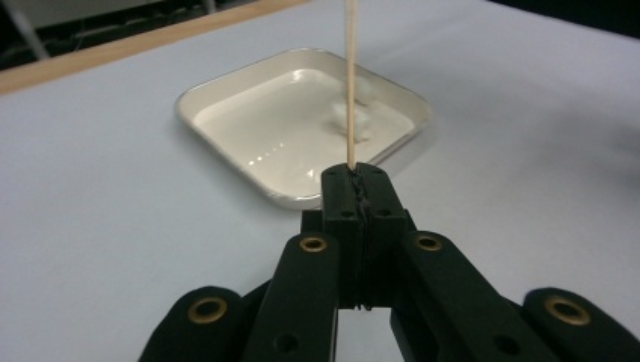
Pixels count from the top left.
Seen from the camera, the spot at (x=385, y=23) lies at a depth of 40.1 centimeters.
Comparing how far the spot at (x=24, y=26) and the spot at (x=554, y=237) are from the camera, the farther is the spot at (x=24, y=26).
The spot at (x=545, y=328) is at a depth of 5.3 centimeters.
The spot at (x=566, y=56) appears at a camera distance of 35.1 centimeters.
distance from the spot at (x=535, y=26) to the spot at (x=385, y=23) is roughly 18.8 centimeters
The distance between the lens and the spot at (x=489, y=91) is 30.0 centimeters.
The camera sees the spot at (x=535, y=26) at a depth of 40.6 centimeters.
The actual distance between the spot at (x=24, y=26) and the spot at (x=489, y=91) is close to 163.5 centimeters.
